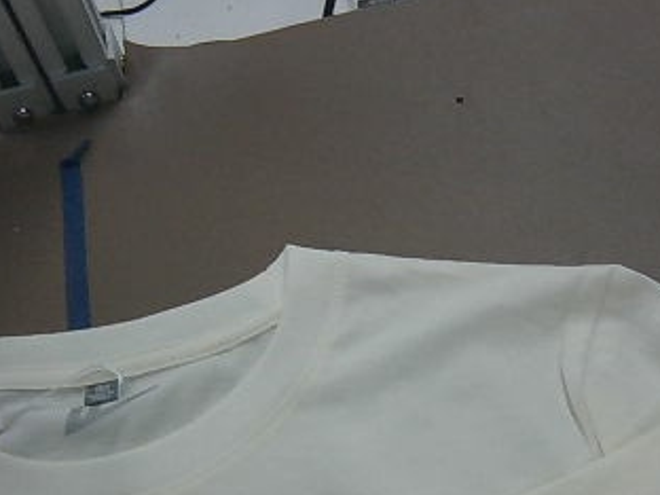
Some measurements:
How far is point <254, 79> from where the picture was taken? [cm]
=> I'd say 49.6 centimetres.
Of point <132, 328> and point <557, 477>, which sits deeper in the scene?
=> Point <132, 328> sits farther back.
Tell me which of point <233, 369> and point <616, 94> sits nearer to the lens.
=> It looks like point <233, 369> is nearer.
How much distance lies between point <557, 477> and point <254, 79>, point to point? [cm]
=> About 25.2 centimetres apart.
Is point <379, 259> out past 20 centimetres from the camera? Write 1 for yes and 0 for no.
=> 1
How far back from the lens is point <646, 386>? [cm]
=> The camera is 36.4 centimetres from point <646, 386>.
